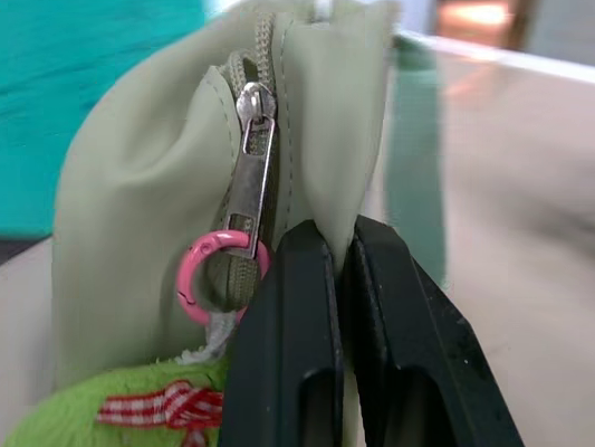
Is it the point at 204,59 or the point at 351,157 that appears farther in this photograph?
the point at 204,59

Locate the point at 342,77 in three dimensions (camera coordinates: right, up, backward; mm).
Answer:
(9, 29, -88)

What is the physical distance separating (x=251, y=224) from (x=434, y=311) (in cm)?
4.7

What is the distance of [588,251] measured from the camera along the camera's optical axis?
277 millimetres

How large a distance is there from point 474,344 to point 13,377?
0.730 ft

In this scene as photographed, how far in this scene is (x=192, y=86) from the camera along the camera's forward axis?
110 millimetres

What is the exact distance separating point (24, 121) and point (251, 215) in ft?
0.790

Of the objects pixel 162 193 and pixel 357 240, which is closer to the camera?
pixel 357 240

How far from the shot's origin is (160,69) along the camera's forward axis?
0.358ft

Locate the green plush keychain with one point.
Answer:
(104, 439)

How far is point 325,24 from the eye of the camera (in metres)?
0.101

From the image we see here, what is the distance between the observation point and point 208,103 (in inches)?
4.13

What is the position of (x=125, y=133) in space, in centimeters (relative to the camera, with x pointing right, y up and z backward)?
(-4.1, 2.2, -10.5)

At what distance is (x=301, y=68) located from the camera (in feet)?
0.309

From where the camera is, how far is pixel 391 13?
0.100 meters

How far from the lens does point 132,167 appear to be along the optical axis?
0.338 feet

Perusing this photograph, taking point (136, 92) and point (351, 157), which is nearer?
point (351, 157)

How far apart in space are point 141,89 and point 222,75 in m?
0.021
